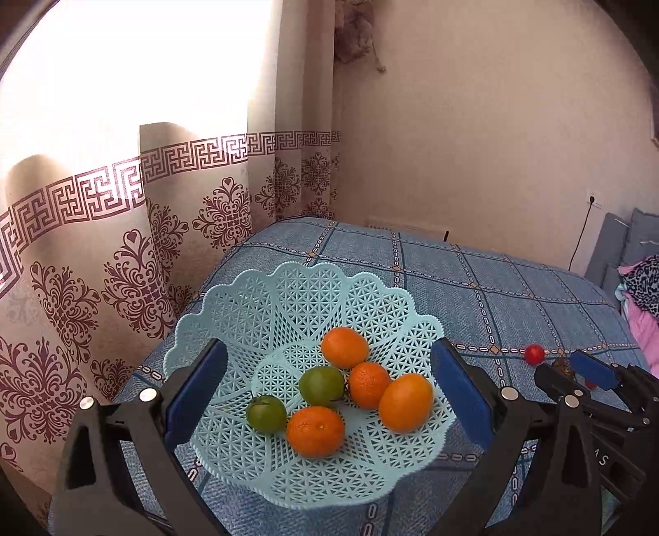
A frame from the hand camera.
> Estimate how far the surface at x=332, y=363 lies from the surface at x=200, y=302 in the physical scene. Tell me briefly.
They're about 17.9 centimeters apart.
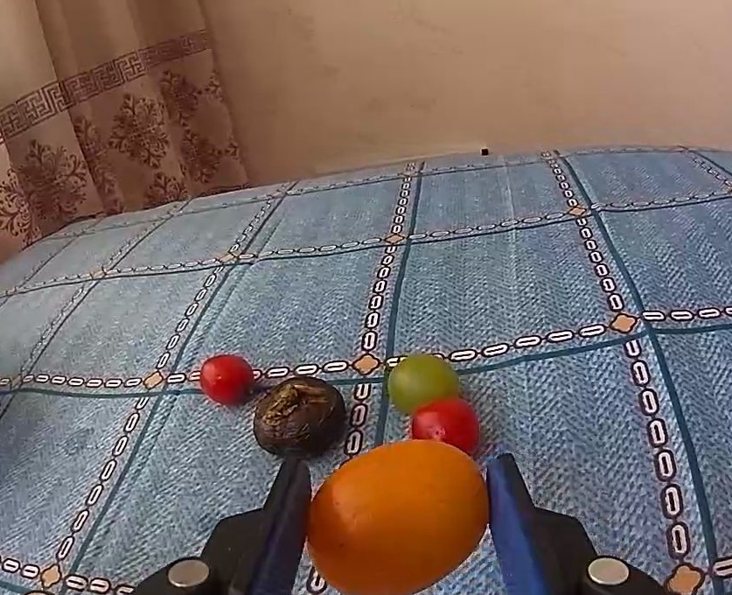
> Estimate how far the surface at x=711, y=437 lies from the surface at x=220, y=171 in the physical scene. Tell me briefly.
They're about 124.9 centimeters apart.
